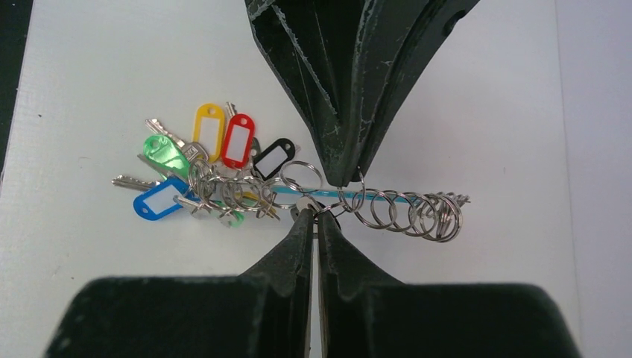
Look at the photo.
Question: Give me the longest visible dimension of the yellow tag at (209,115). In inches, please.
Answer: It measures roughly 1.5 inches.

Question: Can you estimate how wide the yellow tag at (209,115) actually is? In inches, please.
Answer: I'd say 0.9 inches.

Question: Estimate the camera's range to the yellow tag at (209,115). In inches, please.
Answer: The yellow tag at (209,115) sits about 10.3 inches away.

